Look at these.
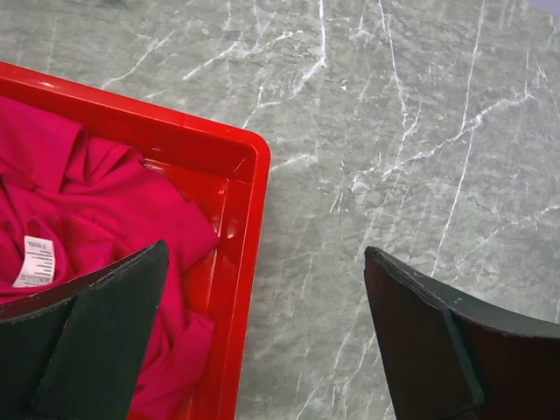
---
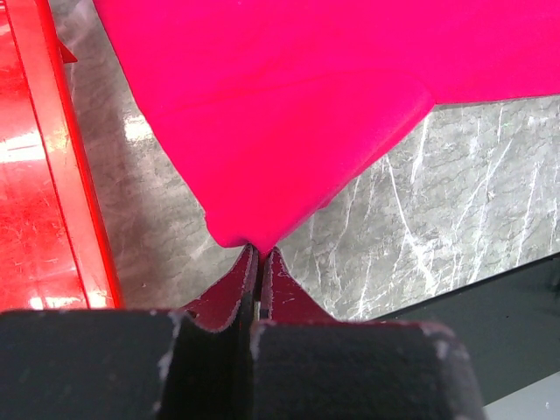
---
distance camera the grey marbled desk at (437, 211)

290 millimeters

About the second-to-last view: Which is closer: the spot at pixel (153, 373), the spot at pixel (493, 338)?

the spot at pixel (493, 338)

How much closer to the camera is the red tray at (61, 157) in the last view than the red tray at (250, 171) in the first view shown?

143 millimeters

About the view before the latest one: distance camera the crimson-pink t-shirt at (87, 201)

290 millimeters

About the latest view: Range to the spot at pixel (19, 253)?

212 millimeters

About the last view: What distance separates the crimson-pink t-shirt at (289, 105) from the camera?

220 millimeters

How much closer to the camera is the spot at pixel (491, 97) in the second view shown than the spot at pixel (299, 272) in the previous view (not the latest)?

84 millimeters

